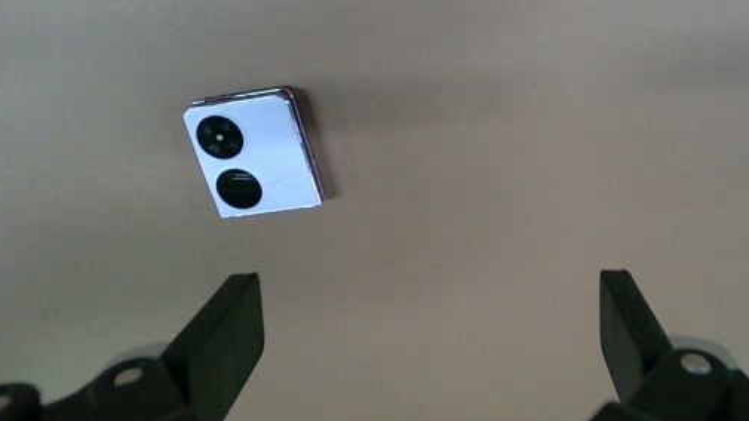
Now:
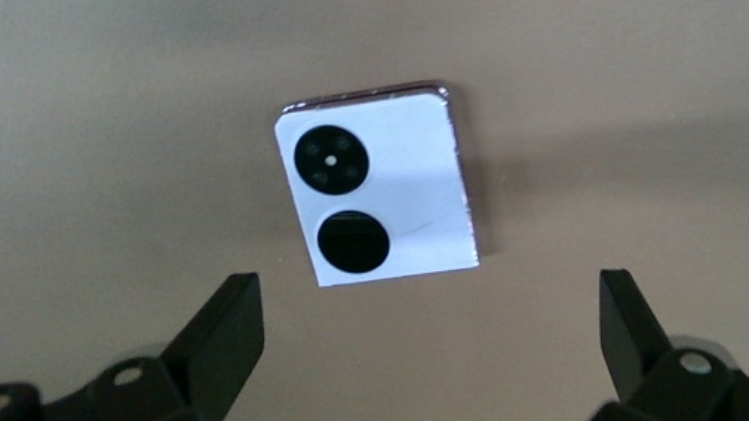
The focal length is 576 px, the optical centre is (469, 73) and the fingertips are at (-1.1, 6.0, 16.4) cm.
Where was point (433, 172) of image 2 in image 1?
[284, 145]
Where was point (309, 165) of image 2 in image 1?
[206, 140]
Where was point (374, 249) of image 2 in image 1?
[253, 193]
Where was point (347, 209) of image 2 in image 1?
[233, 168]
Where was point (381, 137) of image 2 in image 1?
[249, 123]
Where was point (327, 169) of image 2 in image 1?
[217, 143]
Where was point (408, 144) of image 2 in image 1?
[266, 128]
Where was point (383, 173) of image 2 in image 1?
[252, 146]
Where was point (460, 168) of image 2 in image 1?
[301, 142]
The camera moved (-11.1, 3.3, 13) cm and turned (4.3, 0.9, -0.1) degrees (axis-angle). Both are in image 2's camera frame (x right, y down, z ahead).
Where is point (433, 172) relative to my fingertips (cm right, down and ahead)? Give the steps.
Same point in image 1: (284, 145)
Lens distortion: small
Corrected for the turn = (284, 145) rotated by (-4.3, -0.9, 0.1) degrees = (271, 190)
Disparity in x = 271 - 433 = -162 px
Pixels from centre = 271 - 469 = -198 px
Depth = (focal length * move right - pixels from centre * move ahead) / disparity = (576 * (-11.1) - (-198) * 13) / (-162) = (-6393.6 - (-2574)) / (-162) = -3819.6 / (-162) = 23.6 cm
Right of the camera = (x - centre x) * depth / focal length = (433 - 469) * 23.6 / 576 = -1.5 cm
Down from the camera = (y - centre y) * depth / focal length = (172 - 73) * 23.6 / 576 = 4.1 cm
Offset = (right, down, depth) - fingertips = (-1.5, 4.1, 23.6) - (-1.1, 6.0, 16.4) = (-0.4, -1.9, 7.2) cm
Between the fingers? no
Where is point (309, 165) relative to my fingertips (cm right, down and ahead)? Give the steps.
Same point in image 1: (206, 140)
Lens distortion: small
Corrected for the turn = (206, 140) rotated by (-4.3, -0.9, 0.1) degrees = (192, 184)
Disparity in x = 192 - 309 = -117 px
Pixels from centre = 192 - 469 = -277 px
Depth = (focal length * move right - pixels from centre * move ahead) / disparity = (576 * (-11.1) - (-277) * 13) / (-117) = (-6393.6 - (-3601)) / (-117) = -2792.6 / (-117) = 23.9 cm
Right of the camera = (x - centre x) * depth / focal length = (309 - 469) * 23.9 / 576 = -6.6 cm
Down from the camera = (y - centre y) * depth / focal length = (165 - 73) * 23.9 / 576 = 3.8 cm
Offset = (right, down, depth) - fingertips = (-6.6, 3.8, 23.9) - (-1.1, 6.0, 16.4) = (-5.5, -2.2, 7.5) cm
Between the fingers? no
